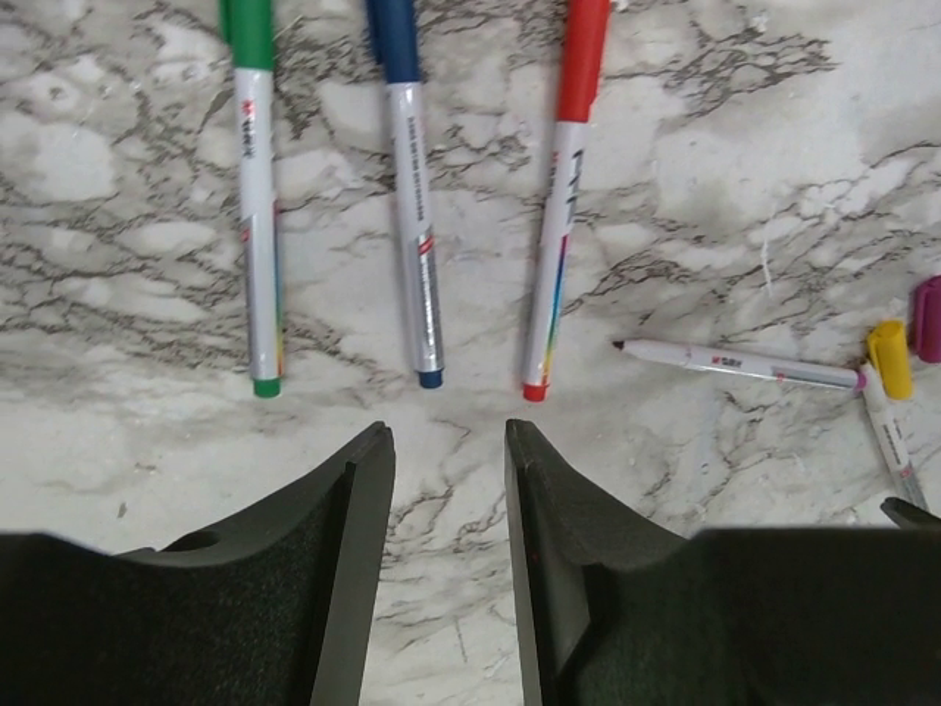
Q1. how far do I still have to push forward to be even with the pen at (393, 33)
Report lengths in meters. Roughly is fine.
A1. About 0.09 metres.

Q2. Is the pen at (393, 33) positioned to the left or right of the gripper in this frame?
A2. Left.

Q3. Please report the left/right offset of the red cap at (585, 28) from the gripper. Report lengths in meters. Roughly is fine.
A3. Right by 0.04 metres.

Q4. Along the direction of approach, how far does the red cap at (585, 28) lie ahead of the tips in meters? Roughly is fine.
A4. About 0.11 metres.

